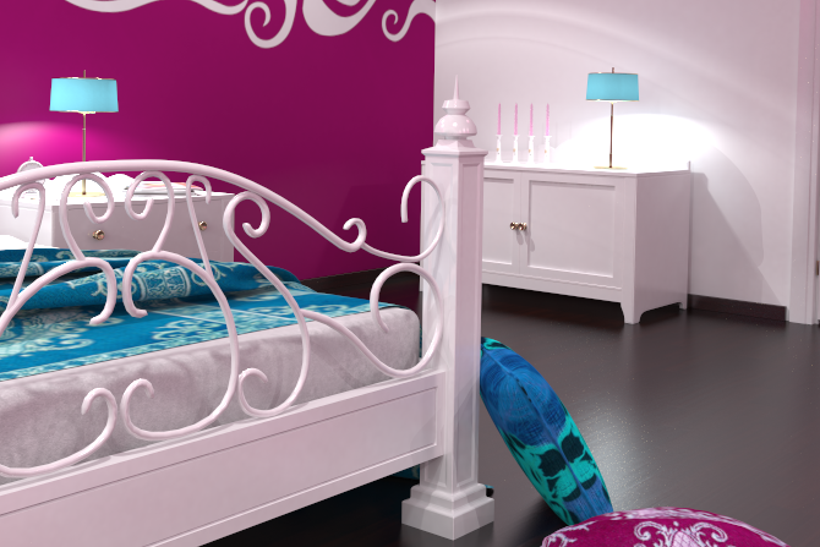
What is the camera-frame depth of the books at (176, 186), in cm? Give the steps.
Edges: (135, 187), (203, 189)
Physical span across the line of sight ≈ 25.0 cm
Span in pixels = √((203 − 135)² + (189 − 187)²) = 68 px
Focal length ≈ 1090 px
Depth = focal length × physical span ÷ span in pixels = 1090 × 25.0 ÷ 68 = 400.7 cm
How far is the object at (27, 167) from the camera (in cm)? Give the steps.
Edges: (32, 157), (23, 195)
Physical span across the line of sight ≈ 13.1 cm
Span in pixels = √((32 − 23)² + (195 − 157)²) = 39 px
Depth = focal length × physical span ÷ span in pixels = 1090 × 13.1 ÷ 39 = 366.1 cm
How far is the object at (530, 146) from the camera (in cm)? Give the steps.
Edges: (488, 161), (553, 161)
Physical span across the line of sight ≈ 29.8 cm
Span in pixels = 553 − 488 = 65 px
Depth = focal length × physical span ÷ span in pixels = 1090 × 29.8 ÷ 65 = 499.7 cm
